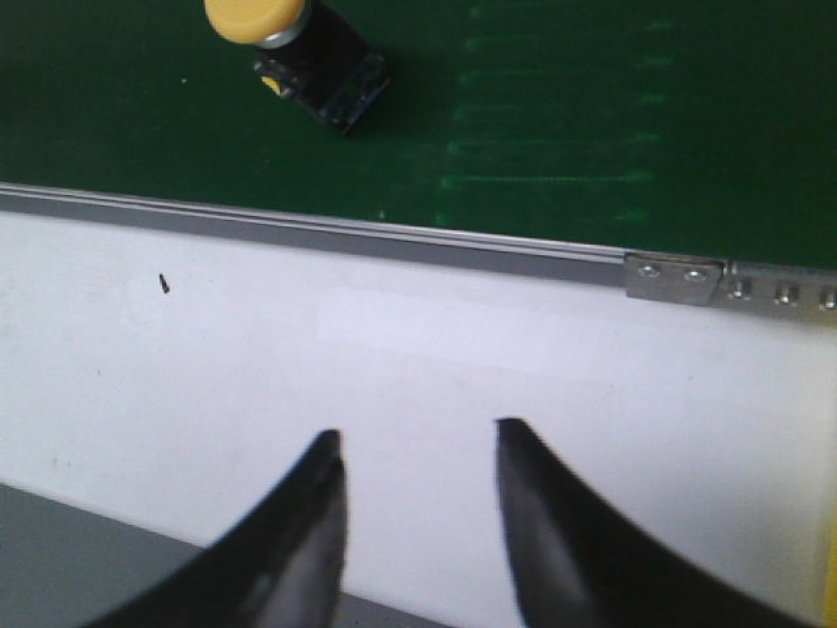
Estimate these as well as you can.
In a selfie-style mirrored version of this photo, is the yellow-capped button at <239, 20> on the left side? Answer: no
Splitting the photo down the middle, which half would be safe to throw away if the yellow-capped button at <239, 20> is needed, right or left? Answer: right
